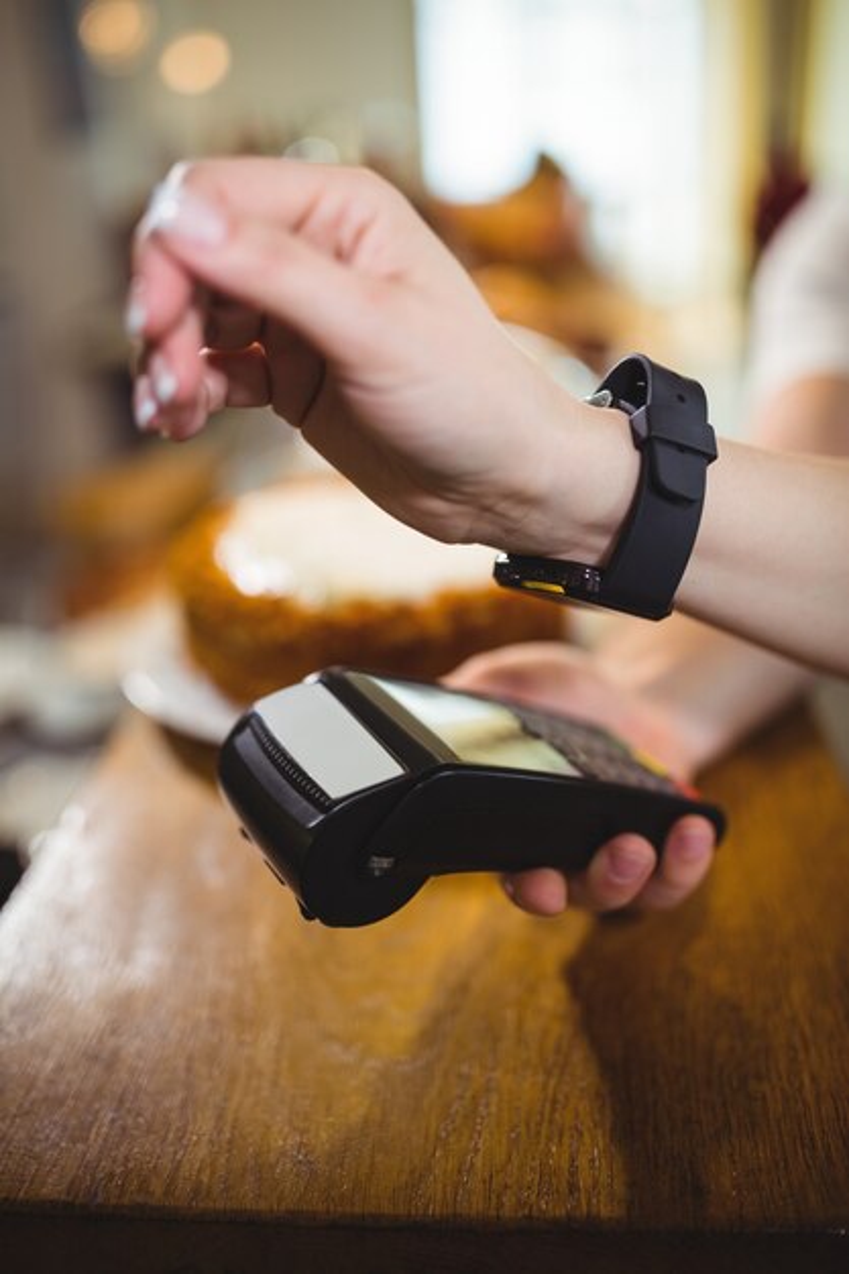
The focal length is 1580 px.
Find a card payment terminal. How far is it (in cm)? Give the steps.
Position in the image: (426, 790)
Edges: (222, 786), (719, 811)
Size in pixels = sqrt((719 - 222)^2 + (811 - 786)^2) = 498 px
Physical size ≈ 16.7 cm
Distance = focal length * physical size / size in pixels = 1580 * 16.7 / 498 = 53.0 cm
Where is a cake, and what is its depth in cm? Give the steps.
Position in the image: (334, 593)
Edges: (172, 576), (562, 613)
Size in pixels = sqrt((562 - 172)^2 + (613 - 576)^2) = 392 px
Physical size ≈ 18.8 cm
Distance = focal length * physical size / size in pixels = 1580 * 18.8 / 392 = 75.8 cm
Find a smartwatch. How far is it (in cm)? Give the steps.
Position in the image: (652, 501)
Edges: (597, 605), (687, 379)
Size in pixels = sqrt((687 - 597)^2 + (605 - 379)^2) = 243 px
Physical size ≈ 8.1 cm
Distance = focal length * physical size / size in pixels = 1580 * 8.1 / 243 = 52.7 cm
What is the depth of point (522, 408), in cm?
49.0
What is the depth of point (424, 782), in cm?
51.0
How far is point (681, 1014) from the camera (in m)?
0.555
